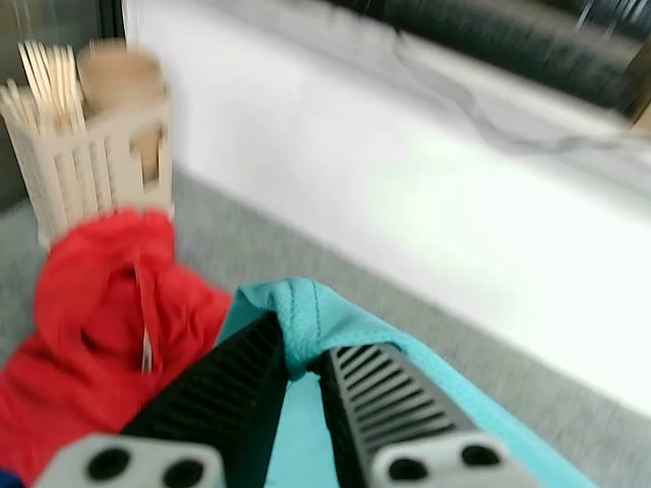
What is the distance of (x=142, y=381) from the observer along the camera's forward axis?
37.2 centimetres

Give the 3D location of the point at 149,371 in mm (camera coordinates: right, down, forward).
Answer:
(-148, 106, 387)

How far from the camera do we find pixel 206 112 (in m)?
0.565

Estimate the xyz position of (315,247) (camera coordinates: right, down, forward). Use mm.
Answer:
(-12, 3, 571)

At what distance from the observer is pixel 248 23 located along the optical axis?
479mm

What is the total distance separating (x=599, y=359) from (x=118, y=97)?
0.558 m

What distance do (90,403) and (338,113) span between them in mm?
350

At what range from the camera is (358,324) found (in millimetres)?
112

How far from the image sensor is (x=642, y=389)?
0.499m

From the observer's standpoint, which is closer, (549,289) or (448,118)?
(448,118)

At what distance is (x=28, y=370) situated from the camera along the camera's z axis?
0.359 m

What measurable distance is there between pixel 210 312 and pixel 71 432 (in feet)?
0.488

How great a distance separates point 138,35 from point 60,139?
0.235 m

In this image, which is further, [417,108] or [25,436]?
[417,108]

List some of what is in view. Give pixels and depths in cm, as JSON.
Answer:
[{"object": "red shirt", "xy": [93, 325], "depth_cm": 39.7}, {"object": "teal shirt", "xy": [306, 310], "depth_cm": 11.6}, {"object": "pale slatted holder", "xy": [86, 153], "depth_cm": 40.9}]

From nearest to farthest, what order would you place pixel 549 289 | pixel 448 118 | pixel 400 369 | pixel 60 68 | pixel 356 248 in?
pixel 400 369 → pixel 60 68 → pixel 448 118 → pixel 549 289 → pixel 356 248

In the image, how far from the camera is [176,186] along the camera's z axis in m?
0.594

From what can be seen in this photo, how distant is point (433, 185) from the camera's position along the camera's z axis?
0.484m
